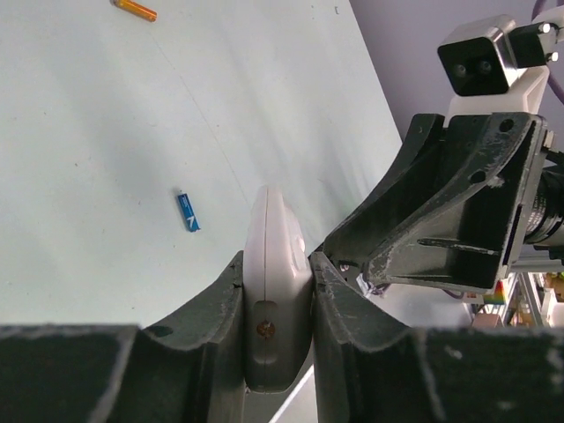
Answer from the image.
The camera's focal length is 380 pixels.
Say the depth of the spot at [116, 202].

Its depth is about 0.367 meters.

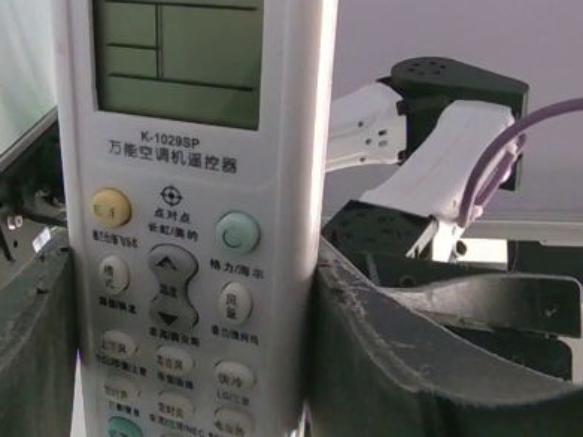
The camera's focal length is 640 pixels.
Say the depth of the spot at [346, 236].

Its depth is about 0.387 meters.

